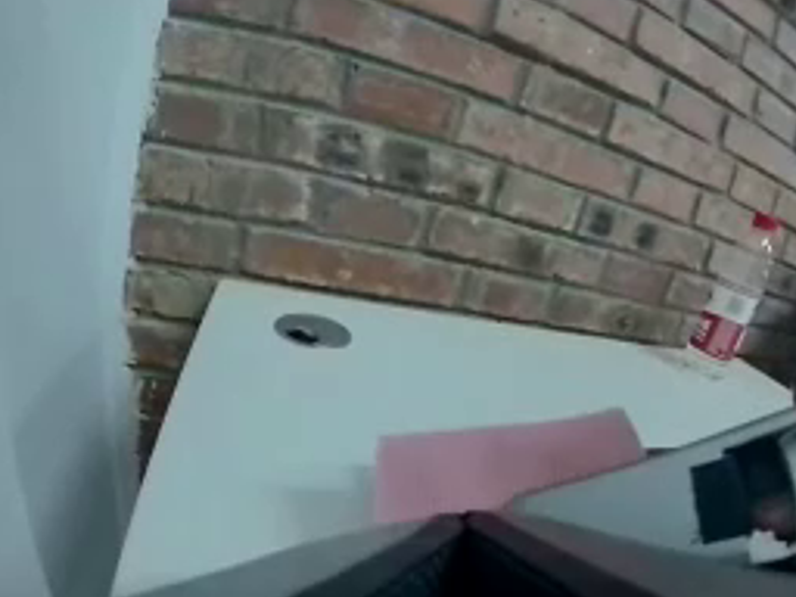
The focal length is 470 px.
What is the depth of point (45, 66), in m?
0.22
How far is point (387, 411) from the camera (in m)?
0.33
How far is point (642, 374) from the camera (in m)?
0.54
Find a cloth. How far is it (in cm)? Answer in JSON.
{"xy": [502, 467], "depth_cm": 15.3}
